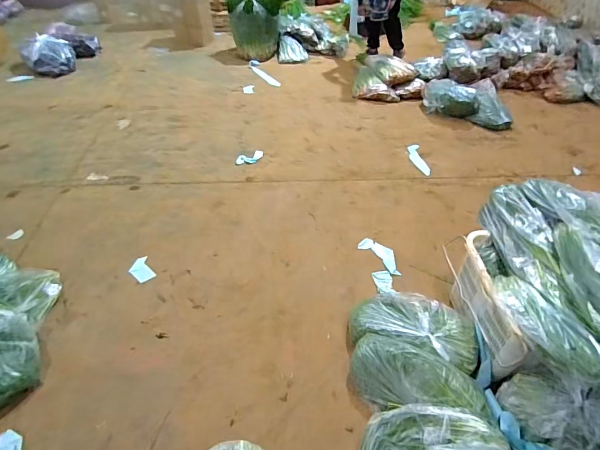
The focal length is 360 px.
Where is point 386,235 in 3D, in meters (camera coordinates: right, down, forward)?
(0.476, 0.057, 1.997)

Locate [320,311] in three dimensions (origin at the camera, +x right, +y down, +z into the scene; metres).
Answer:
(0.091, 0.393, 1.649)

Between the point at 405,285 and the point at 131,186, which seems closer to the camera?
the point at 405,285

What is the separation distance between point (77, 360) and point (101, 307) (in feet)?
0.971

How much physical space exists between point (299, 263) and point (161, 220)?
91.2 cm

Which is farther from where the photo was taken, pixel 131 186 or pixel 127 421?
pixel 131 186

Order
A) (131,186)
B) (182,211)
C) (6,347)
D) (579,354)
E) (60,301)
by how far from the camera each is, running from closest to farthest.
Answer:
1. (579,354)
2. (6,347)
3. (60,301)
4. (182,211)
5. (131,186)

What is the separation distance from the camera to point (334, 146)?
273.4 cm

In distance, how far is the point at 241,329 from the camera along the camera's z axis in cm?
159.6

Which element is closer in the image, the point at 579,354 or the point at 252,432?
the point at 579,354

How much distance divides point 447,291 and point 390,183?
0.760 metres

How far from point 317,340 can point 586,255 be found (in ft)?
3.287

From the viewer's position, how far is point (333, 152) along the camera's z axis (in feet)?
8.759

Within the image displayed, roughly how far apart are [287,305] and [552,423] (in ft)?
3.426

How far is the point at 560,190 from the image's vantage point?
4.438 feet

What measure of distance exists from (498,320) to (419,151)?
1.687m

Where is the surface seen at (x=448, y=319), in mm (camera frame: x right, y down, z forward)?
(564, 359, 1389)

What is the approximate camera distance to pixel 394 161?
8.411 ft

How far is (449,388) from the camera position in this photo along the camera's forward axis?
47.85 inches

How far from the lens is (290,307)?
1.682 metres

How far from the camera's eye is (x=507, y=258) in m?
1.366

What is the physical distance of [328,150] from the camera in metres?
2.702

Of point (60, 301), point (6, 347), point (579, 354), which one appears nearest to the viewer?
point (579, 354)
